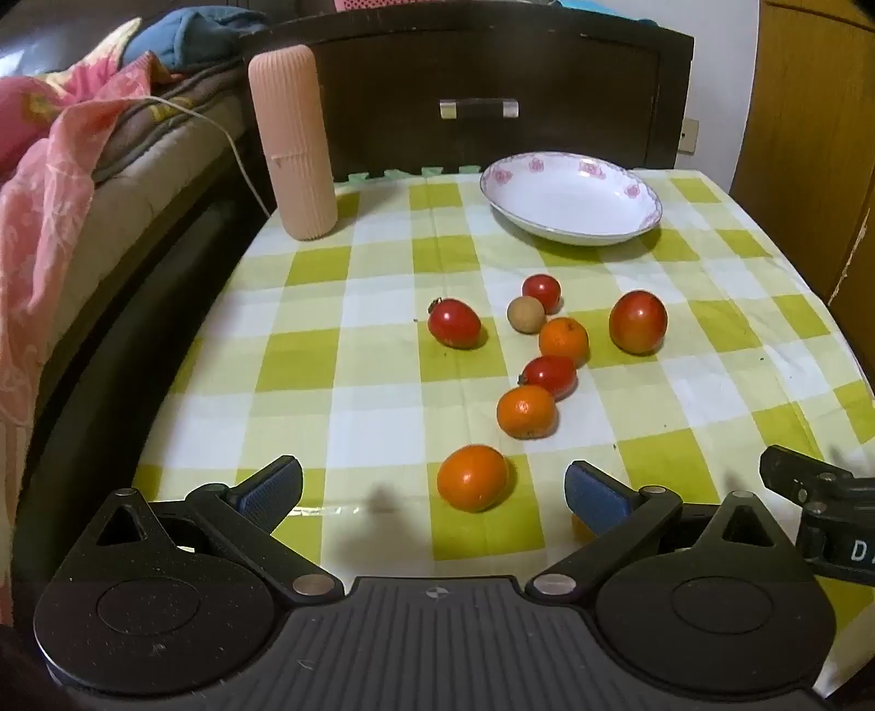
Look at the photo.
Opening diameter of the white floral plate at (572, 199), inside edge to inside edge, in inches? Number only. 6.6
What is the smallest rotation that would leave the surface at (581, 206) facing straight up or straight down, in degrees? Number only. 5
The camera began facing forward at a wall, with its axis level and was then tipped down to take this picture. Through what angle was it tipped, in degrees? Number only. 48
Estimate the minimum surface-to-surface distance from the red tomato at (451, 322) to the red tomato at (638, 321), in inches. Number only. 3.5
